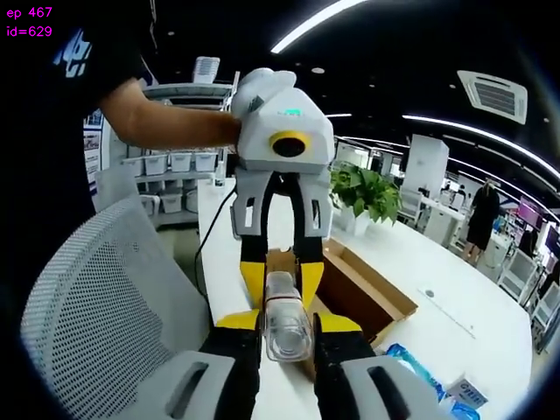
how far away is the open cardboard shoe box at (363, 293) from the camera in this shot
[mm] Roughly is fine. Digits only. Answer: 325
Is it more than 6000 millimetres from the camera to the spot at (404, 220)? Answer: No.
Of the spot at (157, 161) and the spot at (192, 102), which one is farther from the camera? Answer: spot at (192, 102)
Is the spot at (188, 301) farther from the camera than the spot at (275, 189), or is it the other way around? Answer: spot at (188, 301)
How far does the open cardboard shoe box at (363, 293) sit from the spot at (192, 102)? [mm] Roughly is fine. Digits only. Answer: 3687
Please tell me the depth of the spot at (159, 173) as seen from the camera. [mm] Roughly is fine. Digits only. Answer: 1779
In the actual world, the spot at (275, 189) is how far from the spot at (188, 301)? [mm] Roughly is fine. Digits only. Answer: 259
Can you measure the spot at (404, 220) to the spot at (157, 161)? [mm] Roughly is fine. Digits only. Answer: 4001
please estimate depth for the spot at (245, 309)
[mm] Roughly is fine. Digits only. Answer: 358
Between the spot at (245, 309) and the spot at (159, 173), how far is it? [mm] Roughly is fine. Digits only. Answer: 2187
